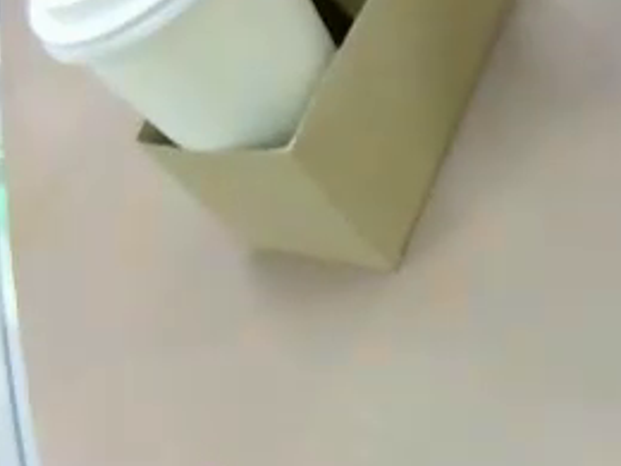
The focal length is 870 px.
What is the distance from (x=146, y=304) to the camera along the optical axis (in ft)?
1.42

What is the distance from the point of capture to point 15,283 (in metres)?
0.50

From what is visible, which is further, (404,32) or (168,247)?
(168,247)

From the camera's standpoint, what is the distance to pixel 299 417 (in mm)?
357

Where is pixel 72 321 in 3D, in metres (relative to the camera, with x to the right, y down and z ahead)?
(-0.128, 0.046, 0.455)

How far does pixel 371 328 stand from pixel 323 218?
0.05 m

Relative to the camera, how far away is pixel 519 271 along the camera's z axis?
34.0 cm

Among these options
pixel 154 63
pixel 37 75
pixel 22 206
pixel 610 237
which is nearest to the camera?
pixel 154 63

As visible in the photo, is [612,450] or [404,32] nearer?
[612,450]

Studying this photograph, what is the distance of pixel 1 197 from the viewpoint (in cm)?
80.6

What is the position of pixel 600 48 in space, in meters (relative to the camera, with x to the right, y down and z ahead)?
(0.129, -0.085, 0.374)

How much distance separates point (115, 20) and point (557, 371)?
19.8 cm

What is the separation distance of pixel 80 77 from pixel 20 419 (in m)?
0.27

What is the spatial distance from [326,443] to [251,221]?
101mm

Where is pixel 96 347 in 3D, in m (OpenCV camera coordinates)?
(-0.111, 0.057, 0.437)

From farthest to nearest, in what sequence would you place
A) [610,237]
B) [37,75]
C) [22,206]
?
[37,75] → [22,206] → [610,237]

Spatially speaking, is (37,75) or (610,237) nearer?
(610,237)

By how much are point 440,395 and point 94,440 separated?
0.18m

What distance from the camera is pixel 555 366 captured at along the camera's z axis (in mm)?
313

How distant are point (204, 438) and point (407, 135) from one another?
15.8cm

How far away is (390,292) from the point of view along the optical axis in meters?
0.36

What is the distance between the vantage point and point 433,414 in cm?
32.8

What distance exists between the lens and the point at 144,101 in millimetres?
300
